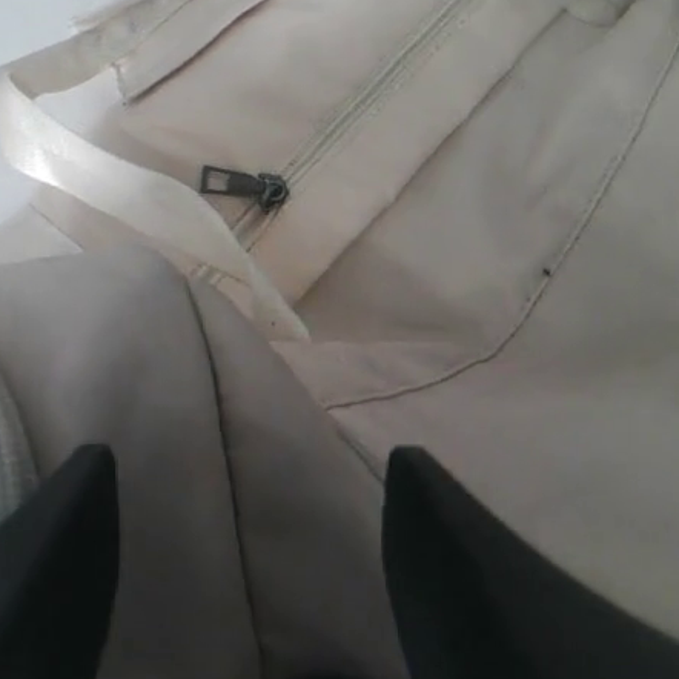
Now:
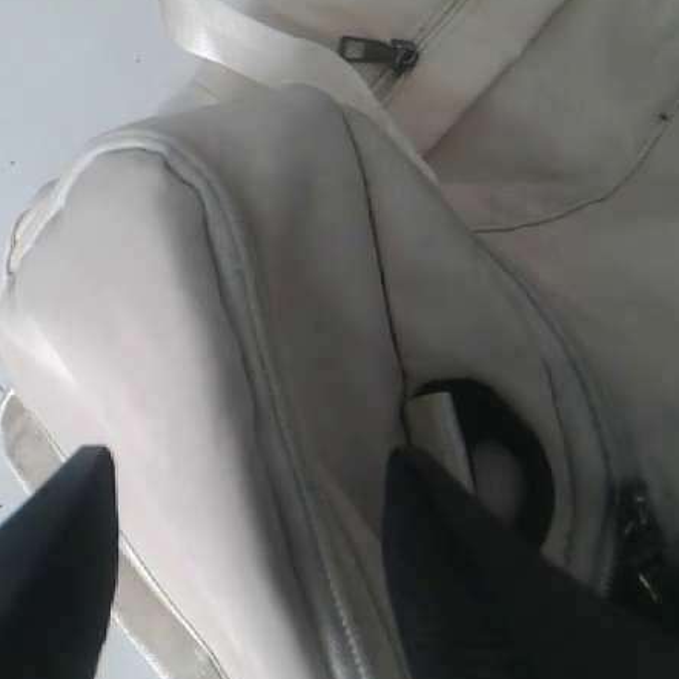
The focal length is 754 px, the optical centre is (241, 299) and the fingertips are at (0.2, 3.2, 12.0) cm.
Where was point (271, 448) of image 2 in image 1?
out of view
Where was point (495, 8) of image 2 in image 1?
[369, 147]
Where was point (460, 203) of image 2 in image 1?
[333, 369]
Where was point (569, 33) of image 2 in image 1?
[446, 177]
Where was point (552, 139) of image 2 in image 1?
[432, 290]
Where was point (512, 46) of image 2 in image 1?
[386, 191]
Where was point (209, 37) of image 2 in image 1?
[46, 159]
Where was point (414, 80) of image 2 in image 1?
[283, 219]
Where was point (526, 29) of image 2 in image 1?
[400, 174]
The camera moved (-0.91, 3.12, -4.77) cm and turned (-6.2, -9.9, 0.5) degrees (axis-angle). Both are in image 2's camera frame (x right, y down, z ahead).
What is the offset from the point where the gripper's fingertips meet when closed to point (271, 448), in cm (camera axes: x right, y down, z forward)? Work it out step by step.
In image 1: out of view, so can't triangulate
Depth ~ 15.5 cm
Right of the camera = (x - centre x) * depth / focal length = (271 - 241) * 15.5 / 754 = 0.6 cm
Down from the camera = (y - centre y) * depth / focal length = (448 - 299) * 15.5 / 754 = 3.1 cm
From the fingertips = (right, down, depth) - fingertips = (0.6, 3.1, 15.5) - (0.2, 3.2, 12.0) = (0.4, -0.1, 3.5) cm
Between the fingers? no
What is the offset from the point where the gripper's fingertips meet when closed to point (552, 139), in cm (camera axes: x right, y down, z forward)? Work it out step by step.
In image 1: (432, 290)
Lens distortion: small
With the camera's turn undone = (432, 290) rotated by (6.2, 9.9, -0.5) degrees = (580, 202)
Shift in y = 202 - 139 = 63 px
Pixels from centre = 202 - 299 = -97 px
Depth = (focal length * move down - pixels from centre * move ahead) / shift = (754 * 3.12 - (-97) * (-4.77)) / 63 = (2352.48 - 462.69) / 63 = 1889.79 / 63 = 30.0 cm
Right of the camera ~ 12.2 cm
Down from the camera ~ -6.3 cm
From the fingertips = (right, down, depth) - fingertips = (12.2, -6.3, 30.0) - (0.2, 3.2, 12.0) = (12.0, -9.5, 18.0) cm
Between the fingers? no
